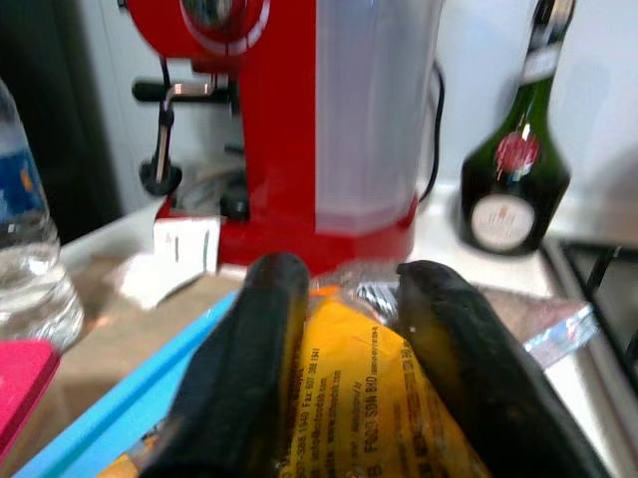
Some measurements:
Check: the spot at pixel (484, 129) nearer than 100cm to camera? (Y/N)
Y
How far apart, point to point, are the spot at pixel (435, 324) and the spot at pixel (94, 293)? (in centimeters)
around 35.2cm
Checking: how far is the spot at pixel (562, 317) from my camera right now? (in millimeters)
around 96mm
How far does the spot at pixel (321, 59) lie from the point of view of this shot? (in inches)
around 11.5in
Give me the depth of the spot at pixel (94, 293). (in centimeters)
around 34.9cm
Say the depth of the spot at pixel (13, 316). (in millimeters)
around 257mm
